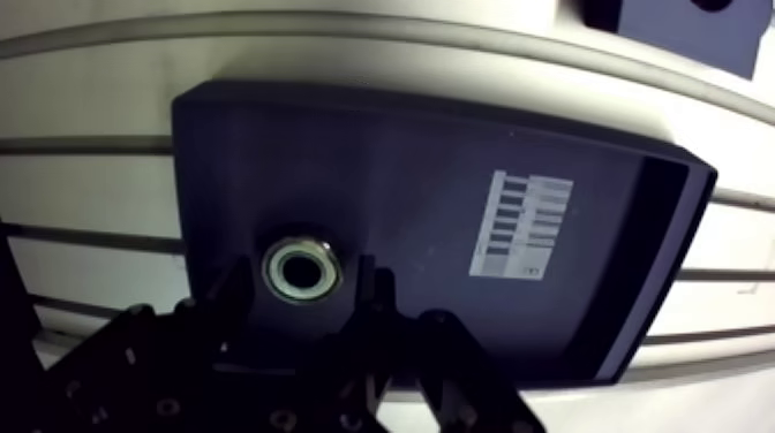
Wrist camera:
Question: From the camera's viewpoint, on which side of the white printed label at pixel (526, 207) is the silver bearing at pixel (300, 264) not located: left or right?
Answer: right

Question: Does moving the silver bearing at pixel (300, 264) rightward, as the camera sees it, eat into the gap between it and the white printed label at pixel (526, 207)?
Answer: yes

